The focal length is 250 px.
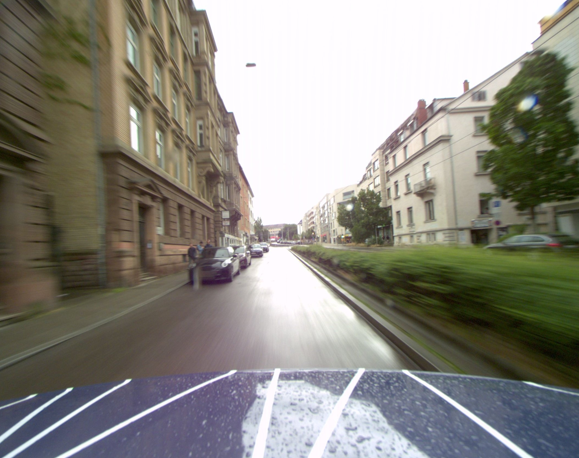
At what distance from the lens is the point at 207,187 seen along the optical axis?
69.3 feet

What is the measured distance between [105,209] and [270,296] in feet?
21.7

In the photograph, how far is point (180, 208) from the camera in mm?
14953

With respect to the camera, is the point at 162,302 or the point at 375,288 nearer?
the point at 375,288

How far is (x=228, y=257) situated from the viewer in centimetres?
1230

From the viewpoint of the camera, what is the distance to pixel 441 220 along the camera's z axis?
27089mm

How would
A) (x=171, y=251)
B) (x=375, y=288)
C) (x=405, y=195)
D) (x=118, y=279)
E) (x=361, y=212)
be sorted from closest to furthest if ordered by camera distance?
1. (x=375, y=288)
2. (x=118, y=279)
3. (x=171, y=251)
4. (x=405, y=195)
5. (x=361, y=212)

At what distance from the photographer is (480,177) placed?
2622 cm

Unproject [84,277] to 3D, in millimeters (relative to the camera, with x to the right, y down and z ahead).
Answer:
(-7200, 1700, 8316)

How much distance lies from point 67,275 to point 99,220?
2.21 meters

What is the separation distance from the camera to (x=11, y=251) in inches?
191

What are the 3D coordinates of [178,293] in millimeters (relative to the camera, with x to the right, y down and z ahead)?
(-3877, 2262, 8348)

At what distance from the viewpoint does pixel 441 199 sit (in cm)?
2702

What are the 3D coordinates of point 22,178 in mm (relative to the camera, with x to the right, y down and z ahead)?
(-5685, -1074, 5111)

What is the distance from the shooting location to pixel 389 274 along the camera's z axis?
504cm

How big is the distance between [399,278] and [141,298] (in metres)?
7.49

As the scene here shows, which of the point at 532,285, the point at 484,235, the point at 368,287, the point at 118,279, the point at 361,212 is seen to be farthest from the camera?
the point at 361,212

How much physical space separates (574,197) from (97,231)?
25837 millimetres

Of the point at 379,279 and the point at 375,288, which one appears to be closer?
the point at 379,279

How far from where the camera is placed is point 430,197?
2885 cm

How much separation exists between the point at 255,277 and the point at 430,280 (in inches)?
346

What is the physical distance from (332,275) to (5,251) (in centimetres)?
927

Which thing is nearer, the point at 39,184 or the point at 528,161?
the point at 39,184
